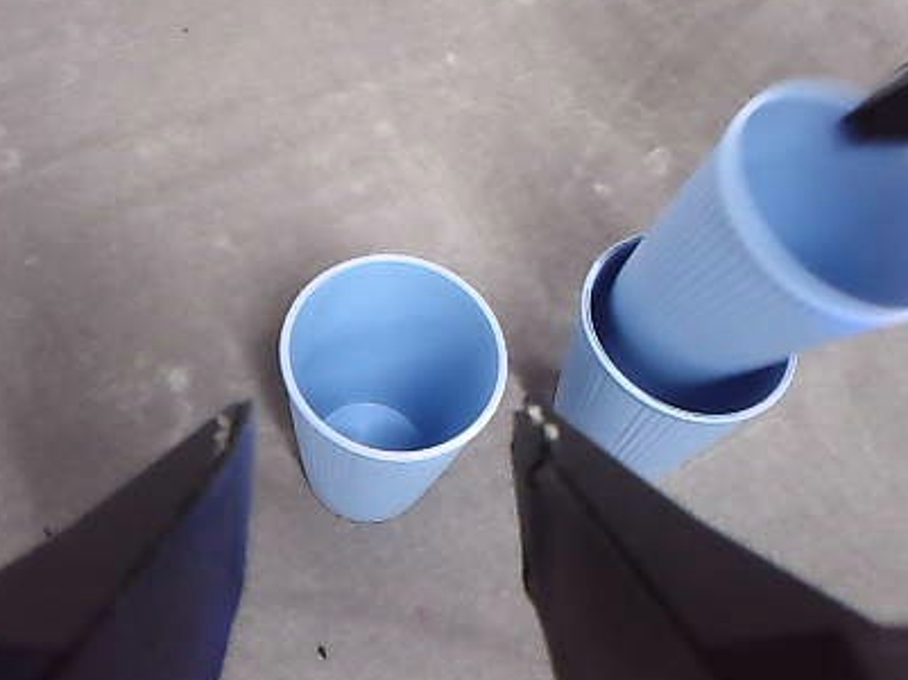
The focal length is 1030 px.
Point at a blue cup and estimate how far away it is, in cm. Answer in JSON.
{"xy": [804, 236], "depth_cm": 38.0}
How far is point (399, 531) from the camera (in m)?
0.45
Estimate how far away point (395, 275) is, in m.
0.40
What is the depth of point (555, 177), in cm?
57.0
